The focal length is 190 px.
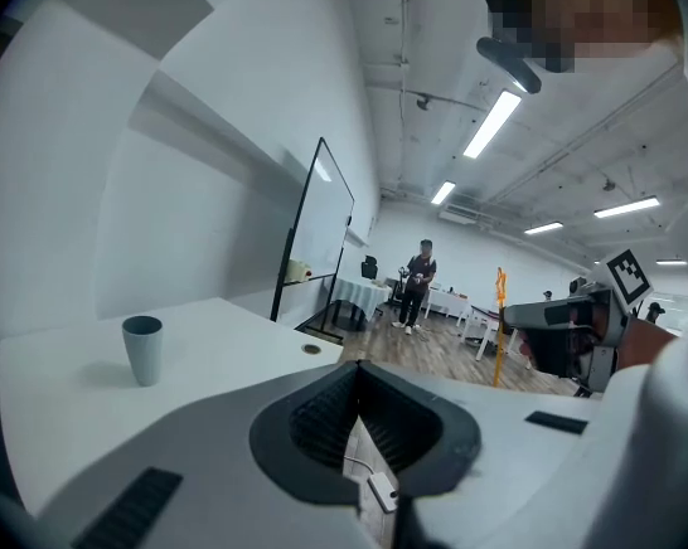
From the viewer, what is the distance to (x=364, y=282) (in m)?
2.669

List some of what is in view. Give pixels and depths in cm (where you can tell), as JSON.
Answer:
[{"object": "table", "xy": [212, 341], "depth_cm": 46.9}, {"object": "cup", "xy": [143, 348]}]

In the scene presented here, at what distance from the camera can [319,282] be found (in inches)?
102.19

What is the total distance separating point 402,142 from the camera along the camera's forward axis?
2.790 meters

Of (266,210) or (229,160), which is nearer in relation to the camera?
(229,160)

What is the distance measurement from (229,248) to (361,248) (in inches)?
145.88

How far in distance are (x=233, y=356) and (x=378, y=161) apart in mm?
4198

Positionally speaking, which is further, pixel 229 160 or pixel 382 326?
pixel 382 326

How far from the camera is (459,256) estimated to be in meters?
4.583

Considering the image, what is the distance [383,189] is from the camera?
479.1cm

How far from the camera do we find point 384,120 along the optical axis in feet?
7.610

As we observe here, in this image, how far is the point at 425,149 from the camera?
9.303ft

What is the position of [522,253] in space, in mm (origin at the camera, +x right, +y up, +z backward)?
(5071, 576, -4166)

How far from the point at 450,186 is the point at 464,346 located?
2945 mm

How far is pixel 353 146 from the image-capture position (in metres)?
2.010

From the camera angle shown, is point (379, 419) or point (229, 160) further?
point (229, 160)

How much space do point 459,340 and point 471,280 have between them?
2.130m

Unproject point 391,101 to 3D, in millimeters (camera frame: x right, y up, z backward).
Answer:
(596, 2264, -1910)
